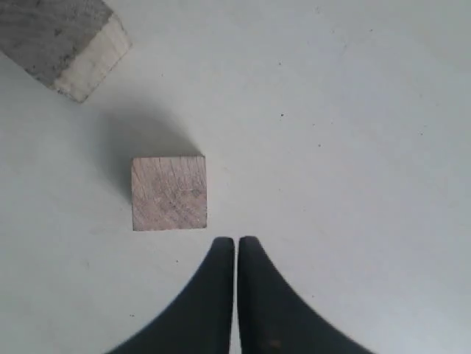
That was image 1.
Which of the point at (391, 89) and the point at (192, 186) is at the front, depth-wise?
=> the point at (192, 186)
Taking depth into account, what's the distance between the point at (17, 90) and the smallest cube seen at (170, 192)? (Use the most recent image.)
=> 11.6 cm
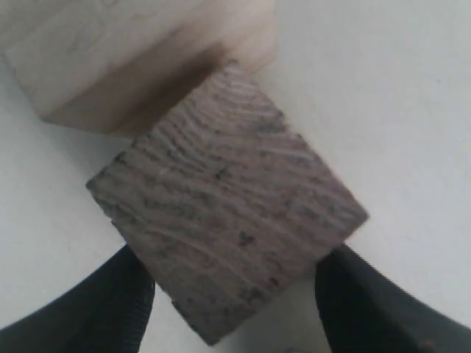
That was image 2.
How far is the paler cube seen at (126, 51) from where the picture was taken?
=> 7.7 cm
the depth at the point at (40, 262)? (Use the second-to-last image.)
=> 22.3 cm
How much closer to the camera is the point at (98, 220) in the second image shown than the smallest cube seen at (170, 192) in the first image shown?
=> 4.3 cm
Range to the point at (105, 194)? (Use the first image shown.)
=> 22.5 cm
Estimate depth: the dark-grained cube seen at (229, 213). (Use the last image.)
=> 8.4 cm
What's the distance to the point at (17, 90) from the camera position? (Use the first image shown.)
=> 21.7 cm
